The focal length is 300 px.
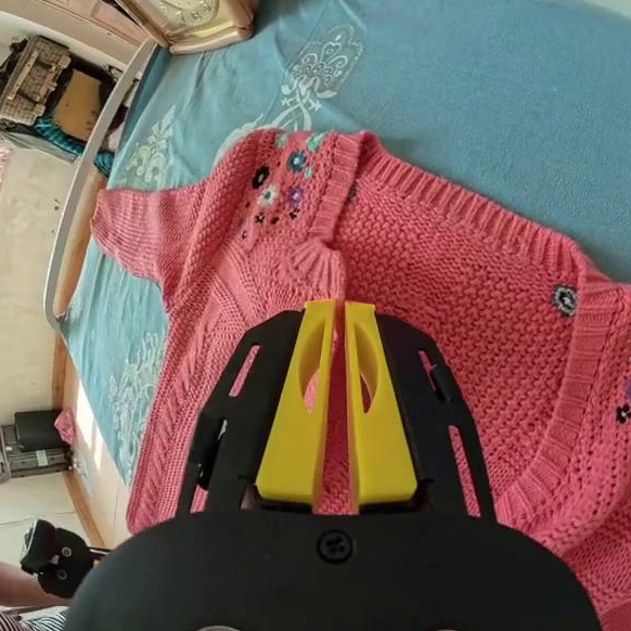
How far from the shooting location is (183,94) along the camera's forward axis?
416mm

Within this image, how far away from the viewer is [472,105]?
17.4 centimetres

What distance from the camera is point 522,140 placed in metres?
0.155

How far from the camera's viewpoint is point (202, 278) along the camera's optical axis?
30.1 centimetres

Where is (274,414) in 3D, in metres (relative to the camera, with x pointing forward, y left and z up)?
(0.075, 0.011, -0.025)

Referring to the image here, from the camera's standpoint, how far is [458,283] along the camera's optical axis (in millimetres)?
174

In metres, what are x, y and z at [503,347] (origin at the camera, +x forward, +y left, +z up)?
(0.158, -0.111, -0.019)

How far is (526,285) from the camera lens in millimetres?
152

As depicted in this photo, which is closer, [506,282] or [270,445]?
[270,445]

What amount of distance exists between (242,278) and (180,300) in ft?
0.302

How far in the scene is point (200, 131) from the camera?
0.366 m

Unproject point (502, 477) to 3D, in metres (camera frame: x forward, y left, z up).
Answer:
(0.151, -0.115, -0.102)

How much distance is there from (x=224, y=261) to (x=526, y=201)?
259 millimetres

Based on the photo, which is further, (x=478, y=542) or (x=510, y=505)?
(x=510, y=505)

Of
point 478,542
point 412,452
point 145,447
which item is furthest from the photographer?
point 145,447

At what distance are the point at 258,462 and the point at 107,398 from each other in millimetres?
569

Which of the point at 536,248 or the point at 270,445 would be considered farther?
the point at 536,248

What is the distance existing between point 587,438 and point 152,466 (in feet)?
1.532

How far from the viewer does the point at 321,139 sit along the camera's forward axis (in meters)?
0.221

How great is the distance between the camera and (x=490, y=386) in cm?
16.1

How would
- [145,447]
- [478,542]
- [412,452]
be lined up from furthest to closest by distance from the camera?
1. [145,447]
2. [412,452]
3. [478,542]

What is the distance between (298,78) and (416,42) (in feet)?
0.424

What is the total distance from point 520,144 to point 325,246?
15.6 cm
